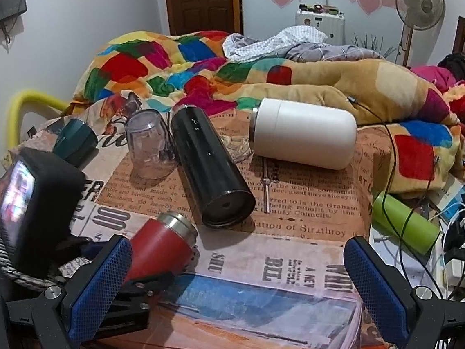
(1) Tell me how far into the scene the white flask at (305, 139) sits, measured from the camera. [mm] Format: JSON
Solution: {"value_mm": 309}
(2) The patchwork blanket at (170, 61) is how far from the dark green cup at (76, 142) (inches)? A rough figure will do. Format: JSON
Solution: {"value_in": 26}
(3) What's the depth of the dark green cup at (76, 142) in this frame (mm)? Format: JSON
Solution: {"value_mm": 372}
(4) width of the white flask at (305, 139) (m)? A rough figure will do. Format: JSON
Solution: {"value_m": 0.08}
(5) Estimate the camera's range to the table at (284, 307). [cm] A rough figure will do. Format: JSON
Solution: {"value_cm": 22}
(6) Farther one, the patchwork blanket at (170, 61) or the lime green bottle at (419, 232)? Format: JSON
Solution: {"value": "patchwork blanket"}
